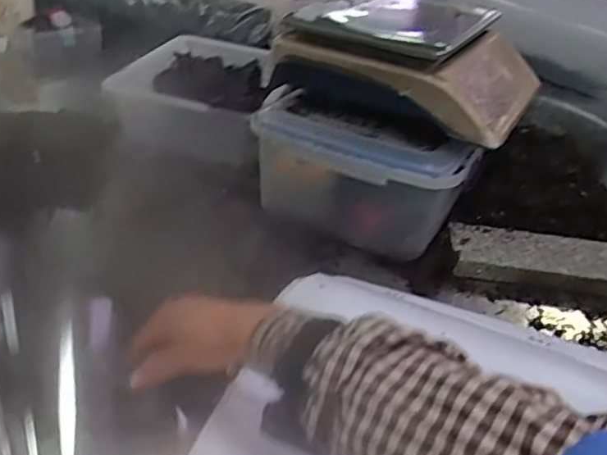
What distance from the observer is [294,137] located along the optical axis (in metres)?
0.796

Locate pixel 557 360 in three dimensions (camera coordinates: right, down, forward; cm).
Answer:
(27.2, 14.2, 64.4)

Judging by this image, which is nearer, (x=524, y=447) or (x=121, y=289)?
(x=524, y=447)

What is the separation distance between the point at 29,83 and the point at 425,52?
1.020 m

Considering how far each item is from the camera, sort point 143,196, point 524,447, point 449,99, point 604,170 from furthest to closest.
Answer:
point 604,170, point 143,196, point 449,99, point 524,447

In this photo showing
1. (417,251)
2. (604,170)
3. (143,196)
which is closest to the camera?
(417,251)

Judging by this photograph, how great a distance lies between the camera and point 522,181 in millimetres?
930

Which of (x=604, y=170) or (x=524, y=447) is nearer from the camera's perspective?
(x=524, y=447)

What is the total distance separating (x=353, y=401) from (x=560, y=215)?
27.36 inches

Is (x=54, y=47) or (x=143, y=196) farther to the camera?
(x=54, y=47)

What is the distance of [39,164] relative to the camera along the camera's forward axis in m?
0.888

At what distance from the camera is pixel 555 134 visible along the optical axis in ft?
3.485

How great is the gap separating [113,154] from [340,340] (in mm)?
698

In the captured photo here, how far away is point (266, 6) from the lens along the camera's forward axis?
1306 mm

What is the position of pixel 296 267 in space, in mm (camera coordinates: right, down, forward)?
(-9, 53, 789)

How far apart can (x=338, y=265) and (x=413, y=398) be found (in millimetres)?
477

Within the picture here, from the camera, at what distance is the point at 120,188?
930 millimetres

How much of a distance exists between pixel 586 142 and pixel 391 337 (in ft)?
2.764

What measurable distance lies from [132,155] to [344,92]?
1.232 ft

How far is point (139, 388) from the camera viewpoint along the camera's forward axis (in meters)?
0.492

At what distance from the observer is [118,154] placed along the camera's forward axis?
38.49 inches

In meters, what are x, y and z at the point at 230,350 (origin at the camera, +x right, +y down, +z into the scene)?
(-0.058, 0.097, 0.468)

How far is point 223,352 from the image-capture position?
0.471m
